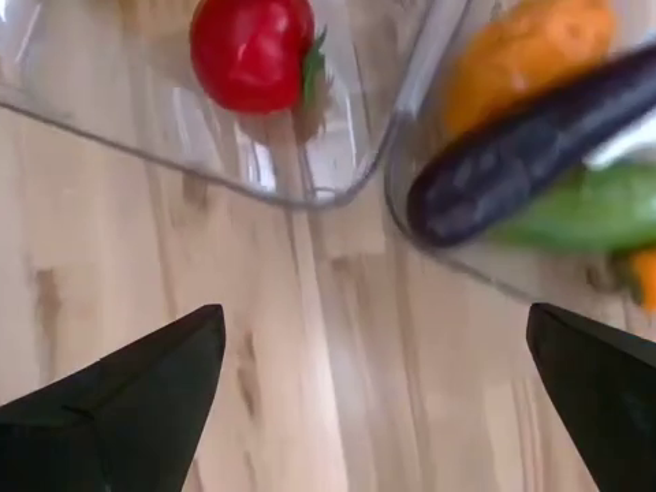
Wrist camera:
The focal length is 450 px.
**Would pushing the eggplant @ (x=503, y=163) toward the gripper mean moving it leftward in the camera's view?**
Yes

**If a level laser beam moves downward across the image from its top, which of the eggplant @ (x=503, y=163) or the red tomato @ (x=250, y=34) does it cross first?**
The red tomato

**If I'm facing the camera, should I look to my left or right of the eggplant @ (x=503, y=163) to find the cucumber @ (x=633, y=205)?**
Left

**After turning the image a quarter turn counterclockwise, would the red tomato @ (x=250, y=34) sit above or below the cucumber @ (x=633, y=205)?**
Below

